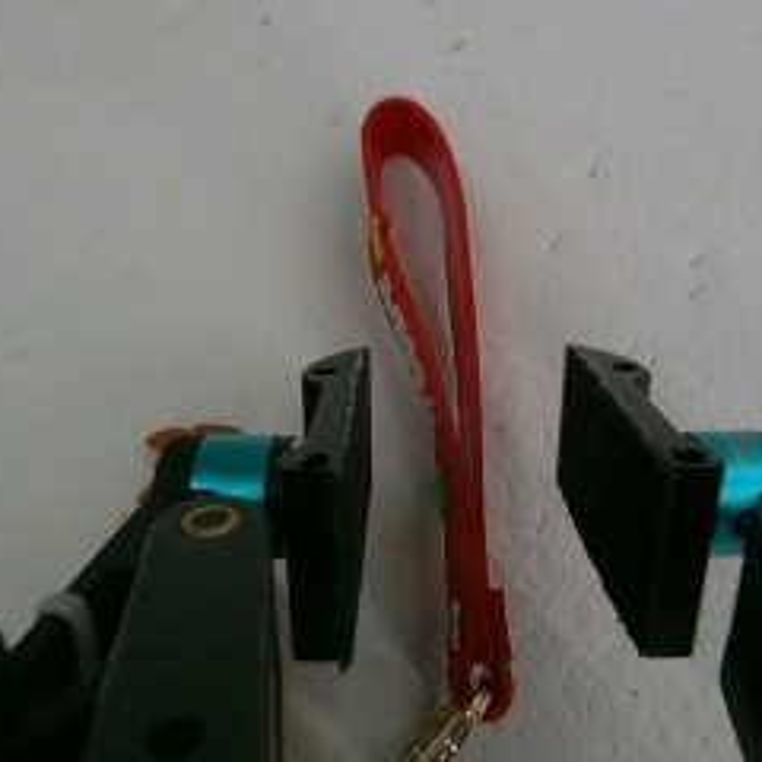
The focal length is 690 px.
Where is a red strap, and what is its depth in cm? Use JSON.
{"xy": [398, 134], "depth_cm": 14.1}
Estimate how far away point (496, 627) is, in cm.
11.3
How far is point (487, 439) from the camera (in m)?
0.129
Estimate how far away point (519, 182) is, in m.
0.144
